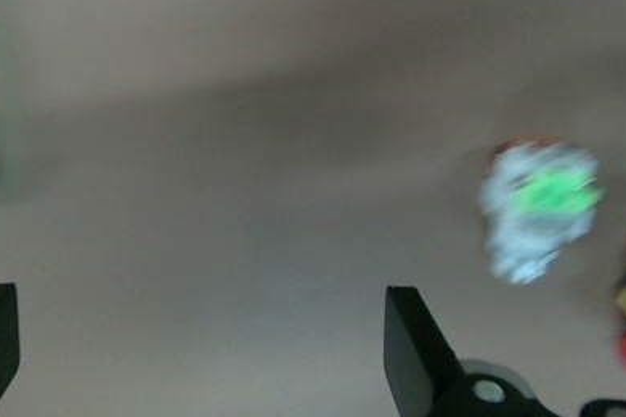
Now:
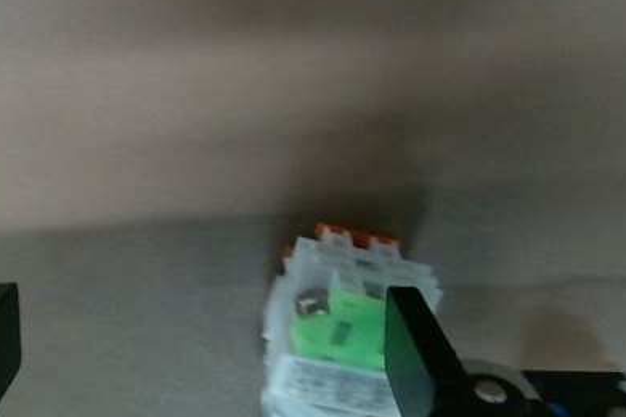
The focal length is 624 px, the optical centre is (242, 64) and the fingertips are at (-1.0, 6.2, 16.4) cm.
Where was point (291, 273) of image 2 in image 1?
[504, 170]
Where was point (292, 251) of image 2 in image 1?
[505, 158]
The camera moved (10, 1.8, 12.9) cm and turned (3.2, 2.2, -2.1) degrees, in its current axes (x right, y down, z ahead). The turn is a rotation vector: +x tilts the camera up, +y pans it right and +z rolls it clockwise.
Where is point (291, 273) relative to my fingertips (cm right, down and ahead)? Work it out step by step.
Same point in image 1: (504, 170)
Lens distortion: small
With the camera's turn undone = (504, 170) rotated by (-3.2, -2.2, 2.1) degrees = (474, 213)
Disparity in x = 474 - 291 = 183 px
Pixels from centre = 474 - 242 = 232 px
Depth = (focal length * move right - pixels from centre * move ahead) / disparity = (624 * 10 - 232 * 12.9) / 183 = (6240 - 2992.8) / 183 = 3247.2 / 183 = 17.7 cm
Right of the camera = (x - centre x) * depth / focal length = (291 - 242) * 17.7 / 624 = 1.4 cm
Down from the camera = (y - centre y) * depth / focal length = (273 - 64) * 17.7 / 624 = 5.9 cm
Offset = (right, down, depth) - fingertips = (1.4, 5.9, 17.7) - (-1.0, 6.2, 16.4) = (2.4, -0.3, 1.3) cm
Would closing now pinch that exact spot? maybe
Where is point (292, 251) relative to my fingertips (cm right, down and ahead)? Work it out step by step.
Same point in image 1: (505, 158)
Lens distortion: small
With the camera's turn undone = (505, 158) rotated by (-3.2, -2.2, 2.1) degrees = (476, 201)
Disparity in x = 476 - 292 = 184 px
Pixels from centre = 476 - 242 = 234 px
Depth = (focal length * move right - pixels from centre * move ahead) / disparity = (624 * 10 - 234 * 12.9) / 184 = (6240 - 3018.6) / 184 = 3221.4 / 184 = 17.5 cm
Right of the camera = (x - centre x) * depth / focal length = (292 - 242) * 17.5 / 624 = 1.4 cm
Down from the camera = (y - centre y) * depth / focal length = (251 - 64) * 17.5 / 624 = 5.2 cm
Offset = (right, down, depth) - fingertips = (1.4, 5.2, 17.5) - (-1.0, 6.2, 16.4) = (2.4, -1.0, 1.1) cm
Would closing now pinch that exact spot? maybe
